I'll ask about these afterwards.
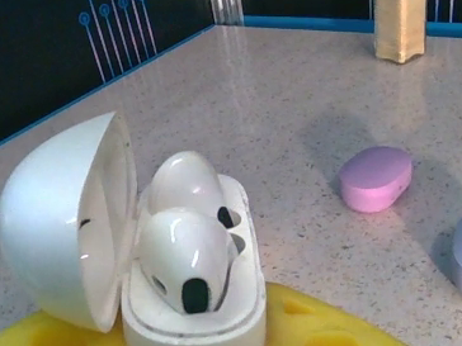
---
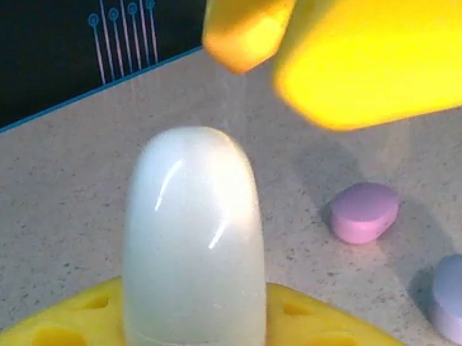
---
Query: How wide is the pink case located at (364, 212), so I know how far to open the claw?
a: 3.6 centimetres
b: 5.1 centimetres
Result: b
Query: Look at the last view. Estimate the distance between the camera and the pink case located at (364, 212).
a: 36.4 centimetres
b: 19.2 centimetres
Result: a
